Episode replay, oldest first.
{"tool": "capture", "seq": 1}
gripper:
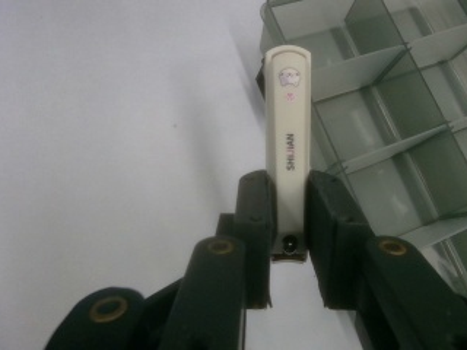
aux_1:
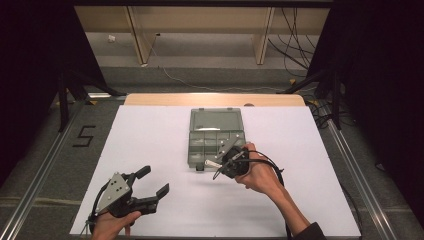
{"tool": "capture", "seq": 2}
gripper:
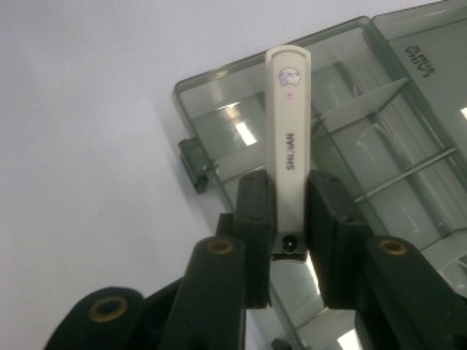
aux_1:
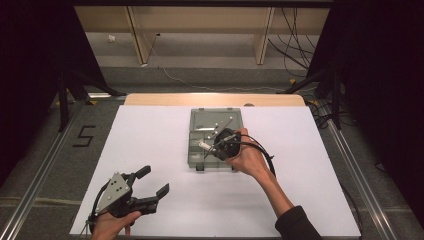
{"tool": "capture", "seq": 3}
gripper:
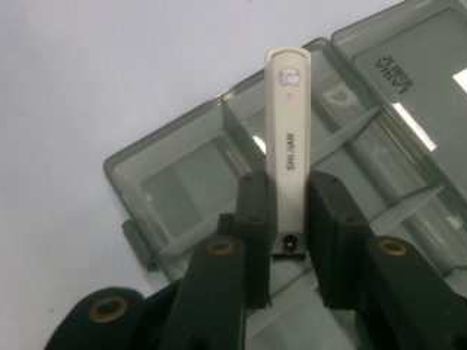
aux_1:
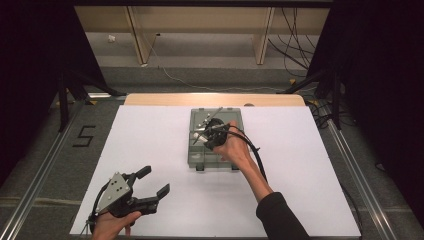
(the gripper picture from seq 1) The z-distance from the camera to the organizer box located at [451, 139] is one hundred fifty-two millimetres.
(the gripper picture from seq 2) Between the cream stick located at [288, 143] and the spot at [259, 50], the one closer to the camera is the cream stick located at [288, 143].
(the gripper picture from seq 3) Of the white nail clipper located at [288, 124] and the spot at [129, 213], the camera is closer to the white nail clipper located at [288, 124].
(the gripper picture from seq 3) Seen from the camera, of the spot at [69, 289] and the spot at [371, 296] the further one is the spot at [69, 289].
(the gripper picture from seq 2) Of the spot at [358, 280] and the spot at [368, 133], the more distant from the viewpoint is the spot at [368, 133].
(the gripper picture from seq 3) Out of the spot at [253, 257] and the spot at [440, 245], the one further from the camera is the spot at [440, 245].
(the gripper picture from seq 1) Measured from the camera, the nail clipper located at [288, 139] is eighty-four millimetres away.
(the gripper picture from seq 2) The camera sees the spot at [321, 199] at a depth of eighty millimetres.
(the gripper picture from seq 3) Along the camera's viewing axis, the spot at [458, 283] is one hundred fifty-four millimetres out.
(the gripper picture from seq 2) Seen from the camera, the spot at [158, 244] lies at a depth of one hundred eighty-six millimetres.
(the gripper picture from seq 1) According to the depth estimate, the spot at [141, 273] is one hundred sixty-nine millimetres from the camera.
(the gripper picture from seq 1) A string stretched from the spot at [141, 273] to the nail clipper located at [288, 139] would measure one hundred twenty-one millimetres.
